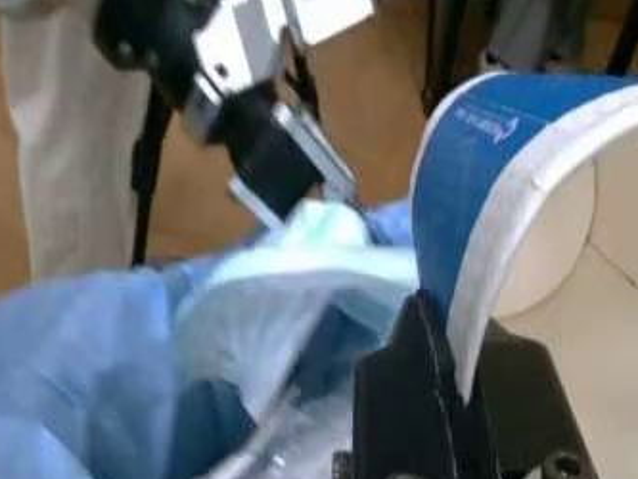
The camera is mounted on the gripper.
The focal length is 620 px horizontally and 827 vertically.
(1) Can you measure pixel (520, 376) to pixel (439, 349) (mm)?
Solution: 15 mm
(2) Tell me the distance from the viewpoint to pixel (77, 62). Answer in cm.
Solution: 93.7 cm
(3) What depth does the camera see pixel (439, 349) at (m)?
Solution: 0.112 m
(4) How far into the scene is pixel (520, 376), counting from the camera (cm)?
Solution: 10.7 cm
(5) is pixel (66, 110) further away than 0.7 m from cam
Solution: yes
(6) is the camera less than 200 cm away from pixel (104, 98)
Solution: yes
